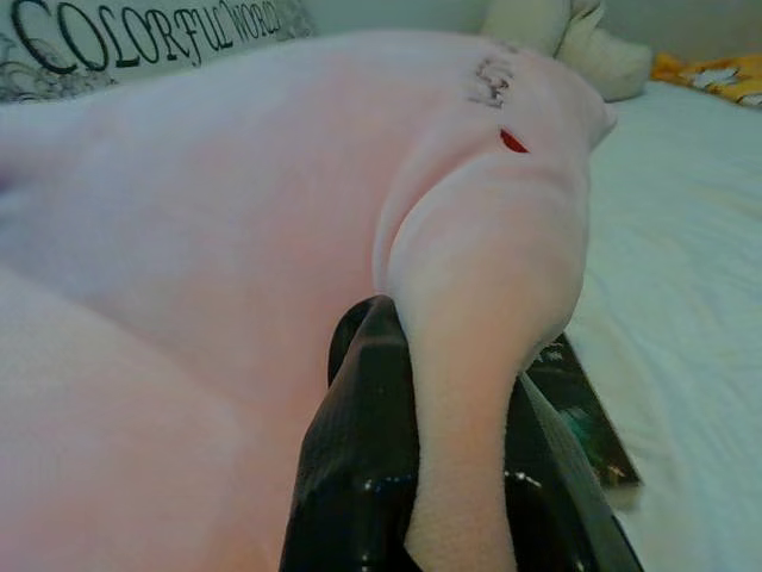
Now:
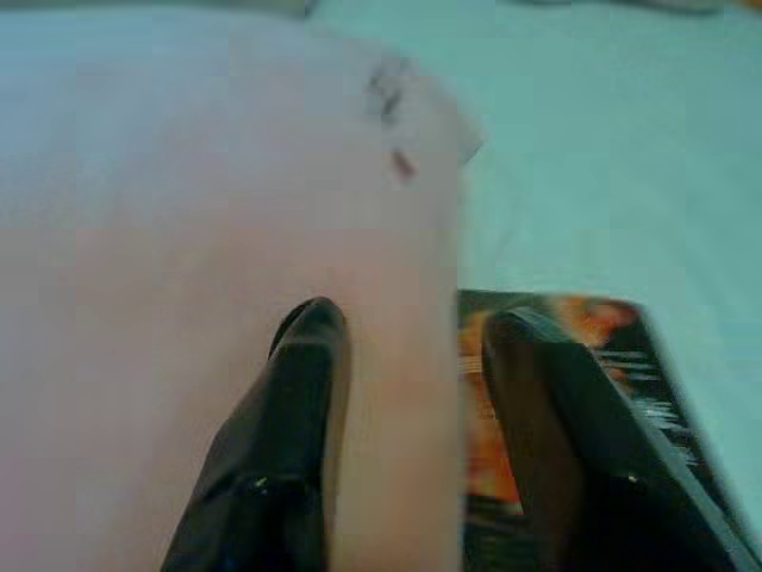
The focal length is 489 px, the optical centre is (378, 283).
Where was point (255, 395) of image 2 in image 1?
on the gripper
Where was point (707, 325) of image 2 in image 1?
[600, 305]
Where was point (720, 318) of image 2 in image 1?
[611, 299]
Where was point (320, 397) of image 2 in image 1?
on the gripper
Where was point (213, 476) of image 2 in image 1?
on the gripper
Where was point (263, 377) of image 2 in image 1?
on the gripper
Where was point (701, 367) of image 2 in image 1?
[591, 326]
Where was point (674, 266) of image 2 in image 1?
[584, 277]
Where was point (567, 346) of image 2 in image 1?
on the gripper
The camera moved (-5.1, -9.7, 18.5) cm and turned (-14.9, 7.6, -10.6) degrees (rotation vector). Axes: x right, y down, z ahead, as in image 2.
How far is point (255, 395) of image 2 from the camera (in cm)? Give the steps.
Same point in image 1: it moves with the camera, so can't triangulate
Depth by eye ≈ 6.9 cm
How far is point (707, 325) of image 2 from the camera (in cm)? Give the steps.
Same point in image 1: (600, 305)
Lens distortion: small
Without the rotation = (600, 305) rotated by (14.9, -7.6, 10.6) degrees = (532, 212)
Parallax in x = 532 - 707 = -175 px
Pixels from centre = 532 - 378 = 154 px
Depth = (focal length × move right - pixels from centre × move ahead) / parallax = (489 × (-5.1) - 154 × 18.5) / (-175) = (-2493.9 - 2849) / (-175) = -5342.9 / (-175) = 30.5 cm
